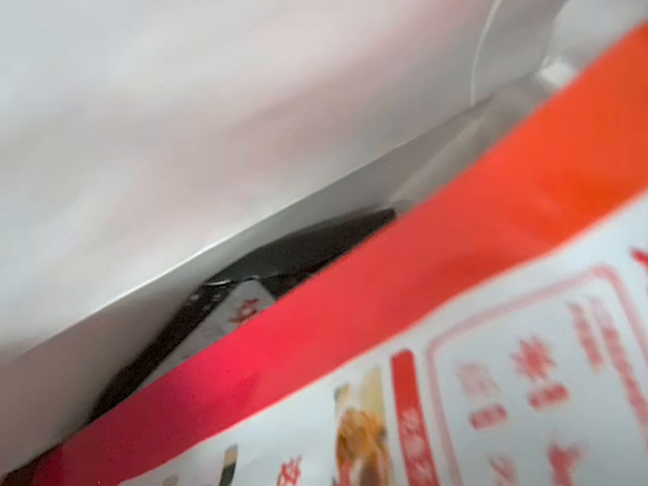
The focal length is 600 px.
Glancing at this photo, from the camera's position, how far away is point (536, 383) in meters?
0.099

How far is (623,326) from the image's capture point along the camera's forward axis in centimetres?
9.5

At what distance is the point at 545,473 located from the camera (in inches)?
3.65

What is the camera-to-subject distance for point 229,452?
130 millimetres
